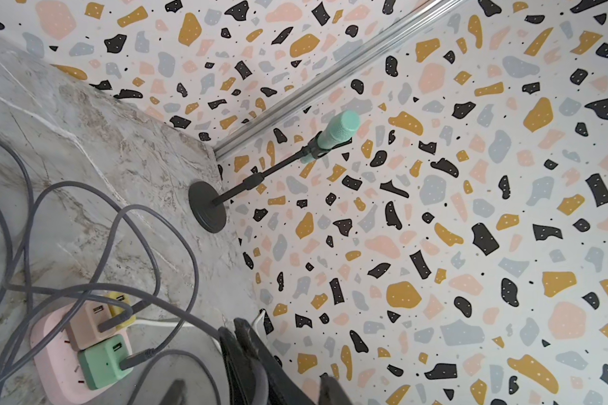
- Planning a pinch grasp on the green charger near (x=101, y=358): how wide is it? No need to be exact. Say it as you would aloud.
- Five centimetres
